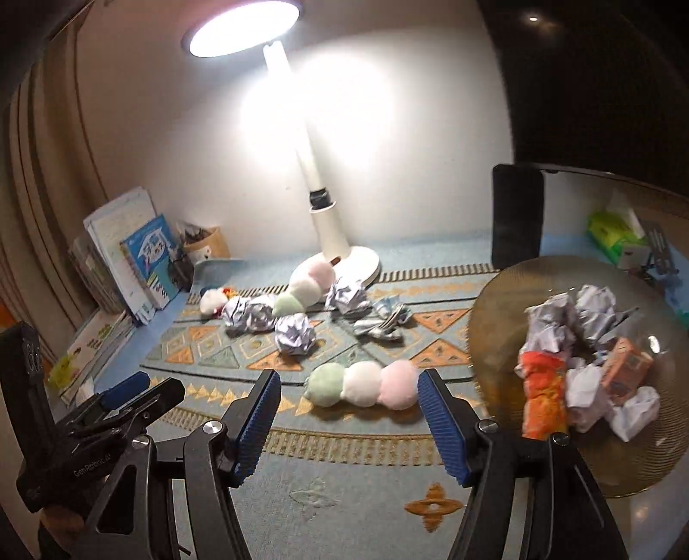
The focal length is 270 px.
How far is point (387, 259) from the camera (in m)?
0.45
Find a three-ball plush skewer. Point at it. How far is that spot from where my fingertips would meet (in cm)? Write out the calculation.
Where the fingertips would meet: at (349, 378), depth ≈ 12.9 cm
Three-ball plush skewer: at (364, 384), depth ≈ 23.0 cm
Ahead = object depth - fingertip depth = 23.0 - 12.9 = 10.1 cm
Right of the fingertips ≈ 1.4 cm
Down from the fingertips ≈ 3.4 cm
Straight-line distance = √(ahead² + right² + down²) = √(10.1² + 1.4² + 3.4²) = 10.7 cm
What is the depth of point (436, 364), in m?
0.26
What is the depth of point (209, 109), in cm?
36.7
